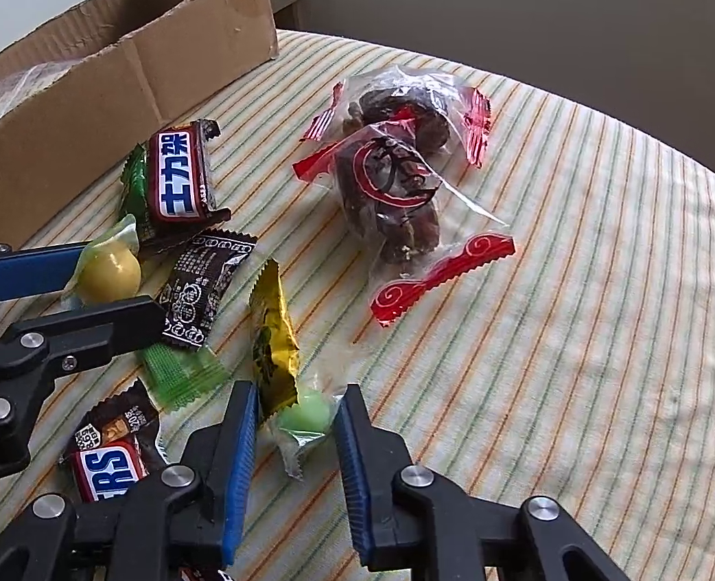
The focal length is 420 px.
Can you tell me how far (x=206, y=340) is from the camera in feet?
0.450

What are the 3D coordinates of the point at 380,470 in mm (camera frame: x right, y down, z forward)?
(6, 38, 84)

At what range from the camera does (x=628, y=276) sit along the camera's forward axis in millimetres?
151

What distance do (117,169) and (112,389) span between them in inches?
5.02

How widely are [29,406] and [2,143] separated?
128 millimetres

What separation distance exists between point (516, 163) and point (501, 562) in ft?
0.553

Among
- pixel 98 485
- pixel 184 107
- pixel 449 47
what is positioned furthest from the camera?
pixel 449 47

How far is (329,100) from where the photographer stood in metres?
0.215

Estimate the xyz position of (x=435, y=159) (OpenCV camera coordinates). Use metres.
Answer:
(0.037, -0.059, 0.186)

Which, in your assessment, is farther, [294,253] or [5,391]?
[294,253]

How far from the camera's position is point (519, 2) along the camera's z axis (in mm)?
493

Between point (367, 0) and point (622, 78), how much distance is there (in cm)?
44.5

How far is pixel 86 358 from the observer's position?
0.336ft

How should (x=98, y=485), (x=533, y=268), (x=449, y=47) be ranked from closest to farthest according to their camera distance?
(x=98, y=485), (x=533, y=268), (x=449, y=47)

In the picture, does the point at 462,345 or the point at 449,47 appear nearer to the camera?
the point at 462,345

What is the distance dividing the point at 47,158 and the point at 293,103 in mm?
133

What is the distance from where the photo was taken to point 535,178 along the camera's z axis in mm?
181

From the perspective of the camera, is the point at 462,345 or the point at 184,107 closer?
the point at 462,345

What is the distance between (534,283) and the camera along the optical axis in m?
0.151

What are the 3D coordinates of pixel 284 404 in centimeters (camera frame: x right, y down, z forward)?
(-1.9, 3.1, 11.0)

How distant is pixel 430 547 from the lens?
0.063m

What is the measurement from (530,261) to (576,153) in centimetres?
8.2

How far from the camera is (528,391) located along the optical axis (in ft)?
0.425
